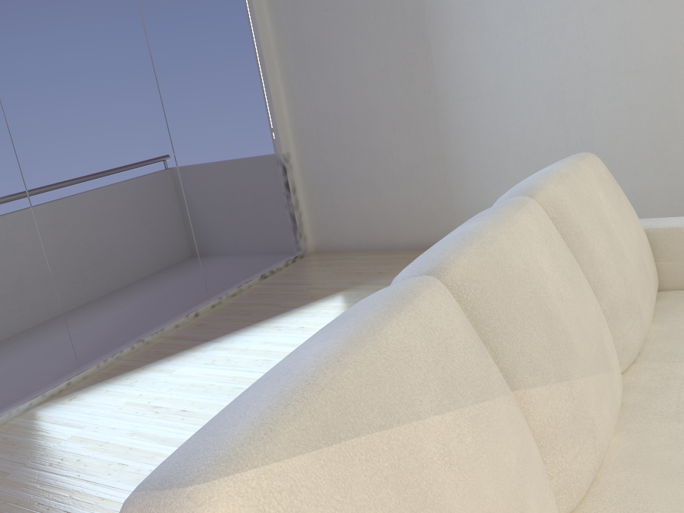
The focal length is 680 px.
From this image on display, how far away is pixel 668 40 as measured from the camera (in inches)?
140

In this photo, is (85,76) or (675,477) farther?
(85,76)

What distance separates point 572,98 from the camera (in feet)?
12.7

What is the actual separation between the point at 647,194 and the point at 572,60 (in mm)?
856

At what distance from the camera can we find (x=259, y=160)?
15.2ft

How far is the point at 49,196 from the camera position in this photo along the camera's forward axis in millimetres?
3250

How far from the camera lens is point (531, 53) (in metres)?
3.90

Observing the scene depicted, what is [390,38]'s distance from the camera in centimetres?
429

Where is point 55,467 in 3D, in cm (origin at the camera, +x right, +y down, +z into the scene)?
(-107, 79, 251)

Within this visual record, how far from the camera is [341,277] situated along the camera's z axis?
4299mm

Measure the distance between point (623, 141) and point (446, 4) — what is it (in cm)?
130

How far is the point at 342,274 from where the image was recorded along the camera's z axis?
437cm

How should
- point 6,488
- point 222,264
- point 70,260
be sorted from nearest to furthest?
point 6,488
point 70,260
point 222,264

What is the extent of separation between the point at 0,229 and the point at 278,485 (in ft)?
9.19

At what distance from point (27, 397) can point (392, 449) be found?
2.81m

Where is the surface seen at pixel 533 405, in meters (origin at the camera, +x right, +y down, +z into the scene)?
(0.33, 0.25, 1.17)

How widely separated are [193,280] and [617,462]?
311cm

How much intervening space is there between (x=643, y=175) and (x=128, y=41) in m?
2.93

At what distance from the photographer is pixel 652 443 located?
1357 millimetres

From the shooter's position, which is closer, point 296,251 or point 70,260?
point 70,260

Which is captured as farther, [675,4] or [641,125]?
[641,125]

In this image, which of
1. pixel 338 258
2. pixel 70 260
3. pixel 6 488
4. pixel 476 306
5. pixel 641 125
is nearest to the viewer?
pixel 476 306

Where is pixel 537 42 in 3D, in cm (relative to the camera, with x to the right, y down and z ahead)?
(111, -121, 386)
